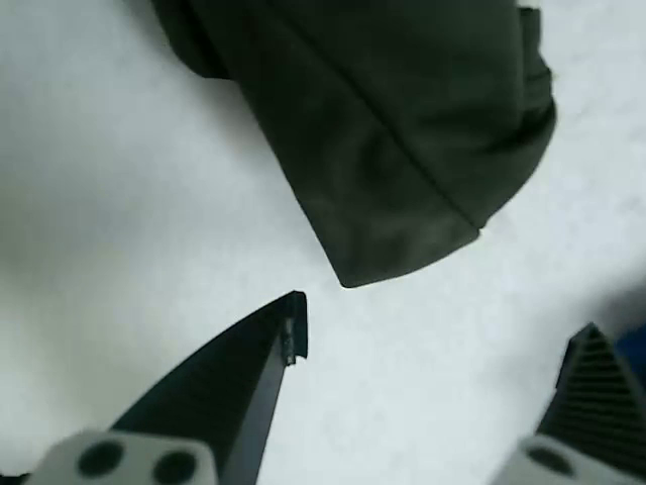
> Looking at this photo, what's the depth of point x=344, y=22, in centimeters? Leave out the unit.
14.0
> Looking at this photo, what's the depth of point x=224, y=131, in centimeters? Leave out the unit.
15.4
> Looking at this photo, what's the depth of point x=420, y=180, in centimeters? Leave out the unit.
15.2
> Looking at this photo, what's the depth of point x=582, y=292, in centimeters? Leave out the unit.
17.7
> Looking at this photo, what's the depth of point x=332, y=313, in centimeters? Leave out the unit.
17.9
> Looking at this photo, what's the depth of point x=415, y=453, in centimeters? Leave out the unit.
20.3
